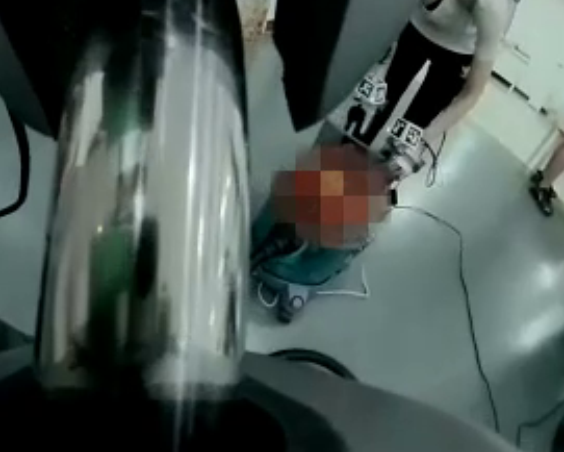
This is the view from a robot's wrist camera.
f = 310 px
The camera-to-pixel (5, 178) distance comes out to 92.0 centimetres.
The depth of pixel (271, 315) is 106.7 centimetres.
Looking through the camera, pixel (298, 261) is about 100.0 centimetres away.
